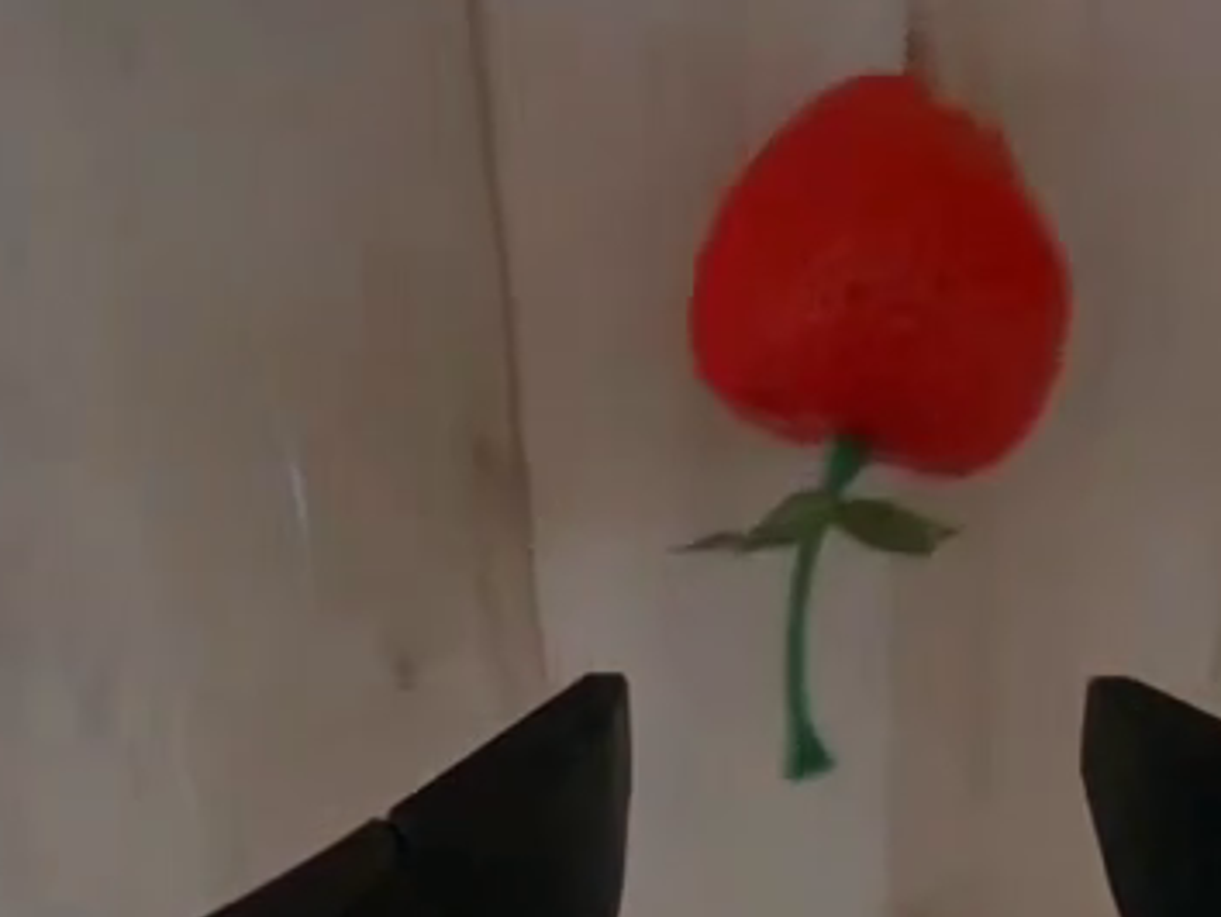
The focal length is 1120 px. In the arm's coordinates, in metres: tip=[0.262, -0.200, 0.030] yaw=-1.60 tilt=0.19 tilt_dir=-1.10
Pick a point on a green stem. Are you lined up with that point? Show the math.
Green stem: pixel (843, 460)
Going straight down, the gripper lands at: (779, 600)
Gap right in the image ≈ 0.003 m
Gap up in the image ≈ 0.023 m
Image right, in the arm's axes = (cos(yaw), sin(yaw)) = (cos(-1.60), sin(-1.60)) = (-0.029, -1.000)
Image up, in the arm's axes = (-sin(yaw), cos(yaw)) = (1.000, -0.029)
Move = gap right × image right + gap up × image up = 0.003 × (-0.029, -1.000) + 0.023 × (1.000, -0.029) = (0.023, -0.004) m
Target = tip + move = (0.262, -0.200) + (0.023, -0.004) = (0.285, -0.204) m
Distance to move = √(0.023² + (-0.004)²) = 0.023 m
Lined up (within 0.02 m)? 0.023 ≥ 0.02, so no
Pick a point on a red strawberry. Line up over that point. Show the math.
Red strawberry: pixel (881, 287)
Going straight down, the gripper lands at: (779, 600)
Gap right in the image ≈ 0.005 m
Gap up in the image ≈ 0.042 m
Image right, in the arm's axes = (cos(yaw), sin(yaw)) = (cos(-1.60), sin(-1.60)) = (-0.029, -1.000)
Image up, in the arm's axes = (-sin(yaw), cos(yaw)) = (1.000, -0.029)
Move = gap right × image right + gap up × image up = 0.005 × (-0.029, -1.000) + 0.042 × (1.000, -0.029) = (0.042, -0.006) m
Target = tip + move = (0.262, -0.200) + (0.042, -0.006) = (0.304, -0.206) m
Distance to move = √(0.042² + (-0.006)²) = 0.042 m
Lined up before moving (within 0.02 m)? 0.042 ≥ 0.02, so no
